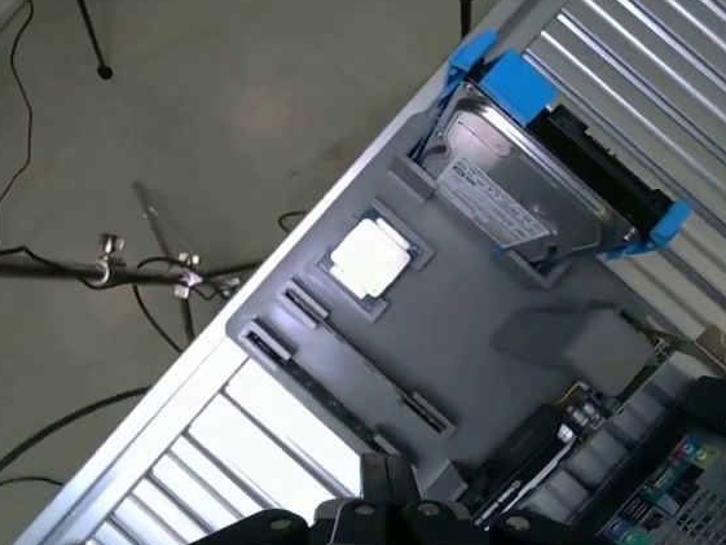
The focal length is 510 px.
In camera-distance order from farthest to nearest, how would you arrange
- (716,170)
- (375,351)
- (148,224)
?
(148,224) > (716,170) > (375,351)

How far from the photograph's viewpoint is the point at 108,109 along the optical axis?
1.222 m

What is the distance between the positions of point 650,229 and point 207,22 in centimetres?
130.0

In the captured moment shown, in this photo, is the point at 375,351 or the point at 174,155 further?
the point at 174,155

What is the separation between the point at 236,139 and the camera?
122.9 centimetres

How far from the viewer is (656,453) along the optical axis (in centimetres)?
34.5

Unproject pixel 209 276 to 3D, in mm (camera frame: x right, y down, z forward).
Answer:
(-264, 7, 864)

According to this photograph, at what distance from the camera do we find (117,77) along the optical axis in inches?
48.38

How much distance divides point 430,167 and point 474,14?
111.1 cm

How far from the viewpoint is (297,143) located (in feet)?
4.048

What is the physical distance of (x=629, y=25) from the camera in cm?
38.0

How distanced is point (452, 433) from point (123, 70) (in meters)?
1.263

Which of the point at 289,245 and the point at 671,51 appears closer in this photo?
the point at 289,245

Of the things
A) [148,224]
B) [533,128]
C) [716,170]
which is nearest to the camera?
[533,128]

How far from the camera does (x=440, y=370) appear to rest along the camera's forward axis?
1.152ft

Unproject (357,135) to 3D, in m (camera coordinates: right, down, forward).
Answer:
(-0.013, -0.332, 1.239)

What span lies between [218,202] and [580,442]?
108.3 centimetres

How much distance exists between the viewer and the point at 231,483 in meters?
0.351

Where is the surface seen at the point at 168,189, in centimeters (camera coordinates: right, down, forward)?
(-47.0, -20.0, 121.4)

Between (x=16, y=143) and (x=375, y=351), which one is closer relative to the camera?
(x=375, y=351)

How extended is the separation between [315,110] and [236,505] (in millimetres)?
1051

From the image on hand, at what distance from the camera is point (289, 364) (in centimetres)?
33.6

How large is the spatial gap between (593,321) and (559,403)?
10.7 centimetres
